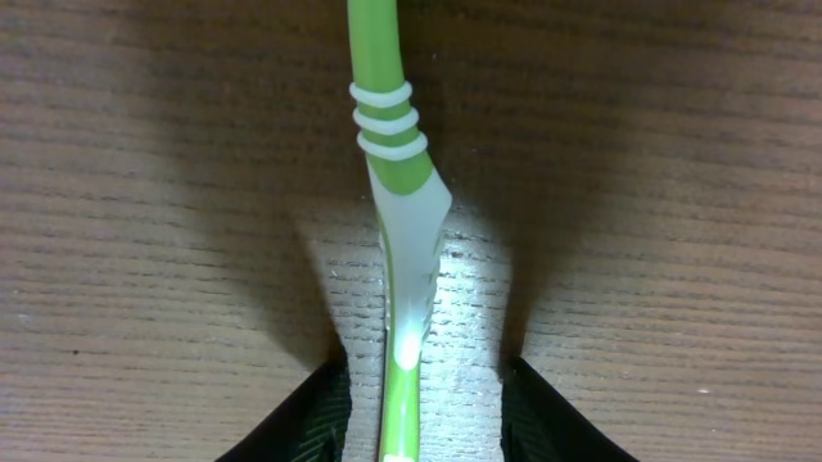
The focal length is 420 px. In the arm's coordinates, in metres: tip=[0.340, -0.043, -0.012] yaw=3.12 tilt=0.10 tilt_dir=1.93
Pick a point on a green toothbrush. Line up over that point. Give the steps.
Green toothbrush: at (391, 167)
Spot straight below the gripper: (409, 379)
Gap right in the picture ~ -0.003 m
Gap up in the picture ~ 0.056 m
Picture right, in the arm's axes = (cos(yaw), sin(yaw)) = (cos(3.12), sin(3.12)) = (-1.000, 0.022)
Picture up, in the arm's axes = (-sin(yaw), cos(yaw)) = (-0.022, -1.000)
Move = gap right * picture right + gap up * picture up = -0.003 * (-1.000, 0.022) + 0.056 * (-0.022, -1.000) = (0.002, -0.056) m
Goal = tip + move = (0.340, -0.043) + (0.002, -0.056) = (0.342, -0.099) m
Length of the move = sqrt(0.002**2 + (-0.056)**2) = 0.056 m
Already lined up (within 0.02 m)? 0.056 >= 0.02, so no
